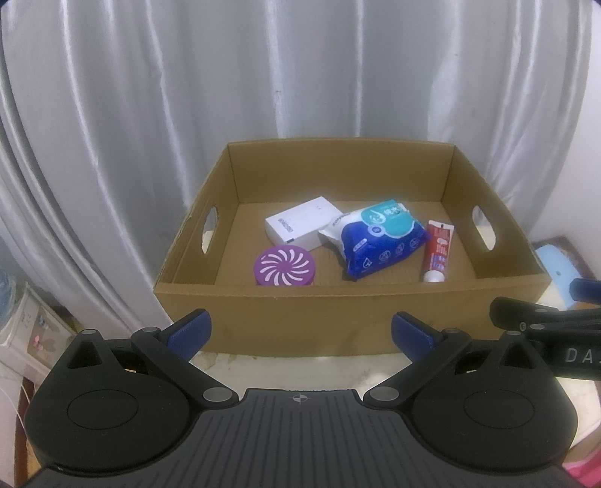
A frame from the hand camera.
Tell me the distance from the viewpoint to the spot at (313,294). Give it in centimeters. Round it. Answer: 22 cm
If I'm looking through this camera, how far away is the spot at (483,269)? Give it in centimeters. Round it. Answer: 33 cm
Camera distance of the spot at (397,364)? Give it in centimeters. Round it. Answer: 29 cm
